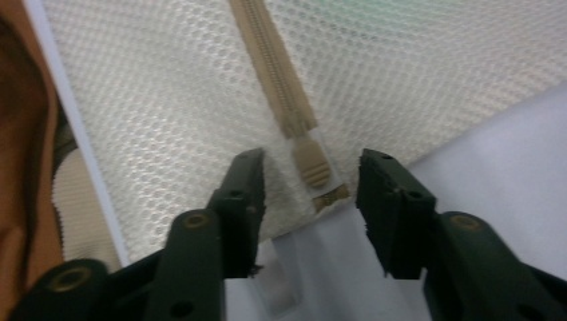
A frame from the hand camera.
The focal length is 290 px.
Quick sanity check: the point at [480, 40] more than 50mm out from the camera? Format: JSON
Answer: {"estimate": true}
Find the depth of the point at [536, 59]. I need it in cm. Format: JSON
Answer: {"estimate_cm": 12.9}
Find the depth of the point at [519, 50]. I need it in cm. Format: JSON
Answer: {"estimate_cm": 13.0}
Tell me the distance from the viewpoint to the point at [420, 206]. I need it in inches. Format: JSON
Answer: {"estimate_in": 2.7}
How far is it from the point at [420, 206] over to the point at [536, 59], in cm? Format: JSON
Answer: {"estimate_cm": 11.6}
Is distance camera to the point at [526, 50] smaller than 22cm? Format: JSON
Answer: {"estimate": true}
